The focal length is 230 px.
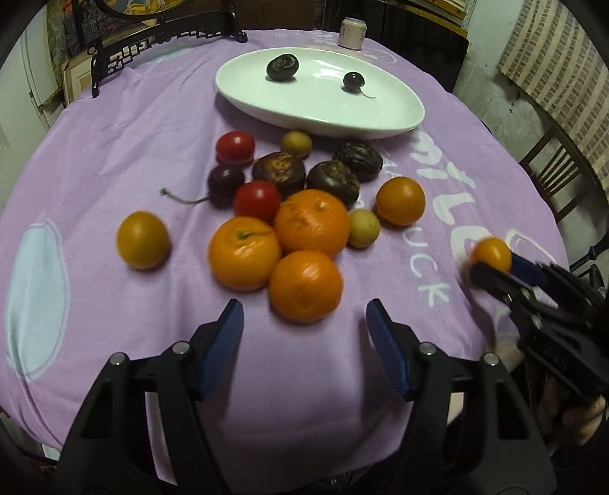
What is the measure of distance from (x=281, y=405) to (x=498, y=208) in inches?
11.20

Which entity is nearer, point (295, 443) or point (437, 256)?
point (295, 443)

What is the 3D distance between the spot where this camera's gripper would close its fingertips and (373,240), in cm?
6.0

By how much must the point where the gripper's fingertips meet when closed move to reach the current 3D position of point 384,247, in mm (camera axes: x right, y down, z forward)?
(57, -31, 29)

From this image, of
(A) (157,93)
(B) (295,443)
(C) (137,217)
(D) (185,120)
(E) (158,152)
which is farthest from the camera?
(A) (157,93)

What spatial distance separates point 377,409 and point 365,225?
0.365 feet

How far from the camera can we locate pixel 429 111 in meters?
0.288

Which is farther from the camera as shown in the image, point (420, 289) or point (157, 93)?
point (157, 93)

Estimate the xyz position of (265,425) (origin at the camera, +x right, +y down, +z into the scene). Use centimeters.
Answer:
(-2.0, 9.4, 9.1)

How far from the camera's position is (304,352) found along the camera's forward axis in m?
0.117

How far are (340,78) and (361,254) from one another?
28.4 centimetres

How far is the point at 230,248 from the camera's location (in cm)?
11.1

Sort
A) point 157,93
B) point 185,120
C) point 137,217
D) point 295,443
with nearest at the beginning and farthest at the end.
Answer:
point 295,443 → point 137,217 → point 185,120 → point 157,93

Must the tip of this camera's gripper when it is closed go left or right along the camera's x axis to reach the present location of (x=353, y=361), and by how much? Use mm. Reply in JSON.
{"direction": "right", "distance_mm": 28}

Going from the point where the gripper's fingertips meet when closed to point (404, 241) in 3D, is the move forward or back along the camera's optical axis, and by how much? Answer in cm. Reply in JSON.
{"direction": "forward", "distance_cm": 3.4}

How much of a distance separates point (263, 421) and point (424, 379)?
8.3cm

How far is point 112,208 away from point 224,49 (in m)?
0.448

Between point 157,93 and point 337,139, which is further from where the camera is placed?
point 157,93

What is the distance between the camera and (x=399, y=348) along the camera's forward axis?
0.076 meters

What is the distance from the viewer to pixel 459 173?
217 mm

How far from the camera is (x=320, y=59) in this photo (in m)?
0.293

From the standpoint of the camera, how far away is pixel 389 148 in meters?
0.221

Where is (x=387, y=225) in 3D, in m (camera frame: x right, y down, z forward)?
(0.063, -0.012, 0.170)

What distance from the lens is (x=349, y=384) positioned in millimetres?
108

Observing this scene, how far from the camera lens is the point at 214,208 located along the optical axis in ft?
0.507

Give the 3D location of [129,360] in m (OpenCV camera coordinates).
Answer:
(-0.067, 0.045, 0.063)

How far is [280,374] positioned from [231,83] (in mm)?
294
